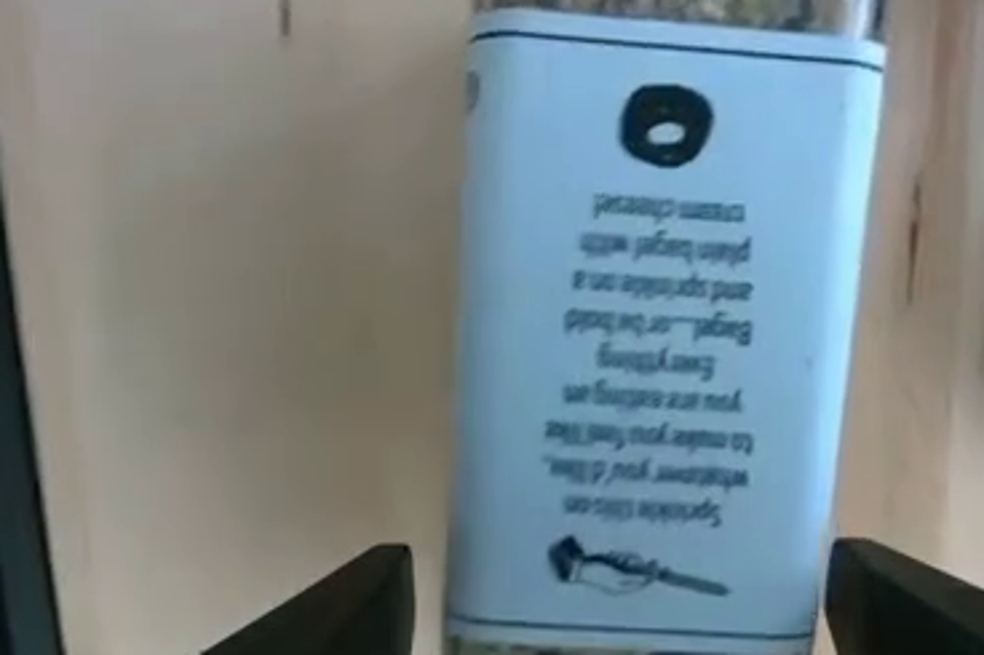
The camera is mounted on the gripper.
[request] Is the seasoning jar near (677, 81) within a radius of 20mm around the gripper fingertips? Reply YES or NO.
[reply] NO
